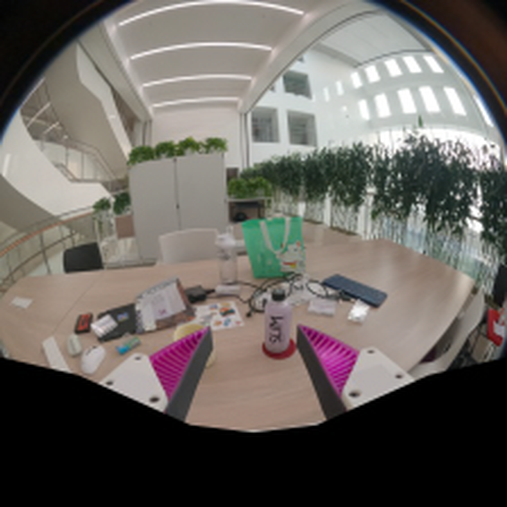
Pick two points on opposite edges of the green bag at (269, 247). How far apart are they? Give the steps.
Actual span ≈ 23.9 cm
Edges: (248, 251), (302, 243)
Span in the image = √((302 − 248)² + (251 − 243)²) = 55 px
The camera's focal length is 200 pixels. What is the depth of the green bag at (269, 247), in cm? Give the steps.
Distance = focal length × actual span / span in the image = 200 × 23.9 / 55 = 86.9 cm
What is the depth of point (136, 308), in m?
0.635
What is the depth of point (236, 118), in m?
6.893
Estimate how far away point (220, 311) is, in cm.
65.8
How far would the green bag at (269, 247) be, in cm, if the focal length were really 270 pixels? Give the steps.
Distance = focal length × actual span / span in the image = 270 × 23.9 / 55 = 117.3 cm
